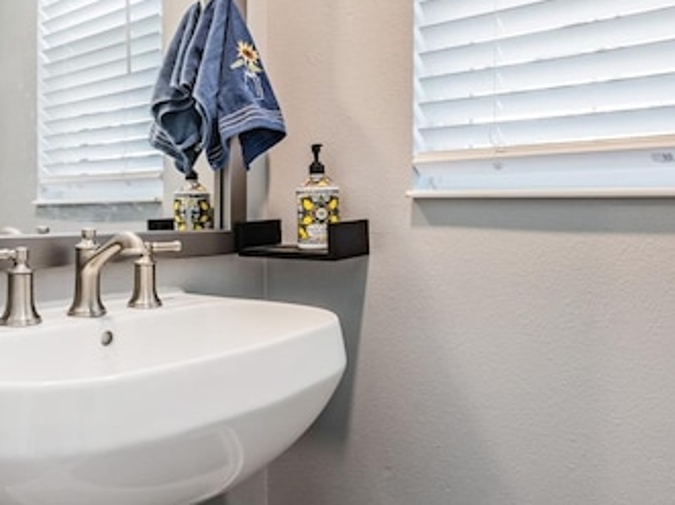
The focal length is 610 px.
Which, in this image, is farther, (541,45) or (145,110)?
(145,110)

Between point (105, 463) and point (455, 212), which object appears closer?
point (105, 463)

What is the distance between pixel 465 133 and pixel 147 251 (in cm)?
56

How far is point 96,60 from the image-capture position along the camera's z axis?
3.54 ft

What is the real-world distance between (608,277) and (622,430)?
0.22 meters

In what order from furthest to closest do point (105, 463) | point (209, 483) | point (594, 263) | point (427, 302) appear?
point (427, 302)
point (594, 263)
point (209, 483)
point (105, 463)

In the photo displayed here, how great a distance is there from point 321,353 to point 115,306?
14.9 inches

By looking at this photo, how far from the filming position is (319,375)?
30.6 inches

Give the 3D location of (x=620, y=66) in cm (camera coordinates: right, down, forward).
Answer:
(41, -27, 89)

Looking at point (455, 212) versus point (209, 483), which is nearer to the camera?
point (209, 483)

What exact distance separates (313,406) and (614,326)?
450 millimetres

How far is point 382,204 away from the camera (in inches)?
43.9

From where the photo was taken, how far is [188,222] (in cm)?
118

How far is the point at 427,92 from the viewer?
1.07 meters

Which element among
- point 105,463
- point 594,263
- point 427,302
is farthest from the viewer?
point 427,302

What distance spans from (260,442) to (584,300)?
20.3 inches

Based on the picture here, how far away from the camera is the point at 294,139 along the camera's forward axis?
1.24 m

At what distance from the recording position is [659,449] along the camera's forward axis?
87 cm

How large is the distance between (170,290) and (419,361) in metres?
0.47

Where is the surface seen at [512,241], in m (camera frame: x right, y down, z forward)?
(0.28, -0.02, 0.97)

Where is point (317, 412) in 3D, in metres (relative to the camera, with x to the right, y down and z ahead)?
(-0.03, 0.21, 0.82)

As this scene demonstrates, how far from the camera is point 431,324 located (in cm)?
107

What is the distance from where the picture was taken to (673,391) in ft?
2.81
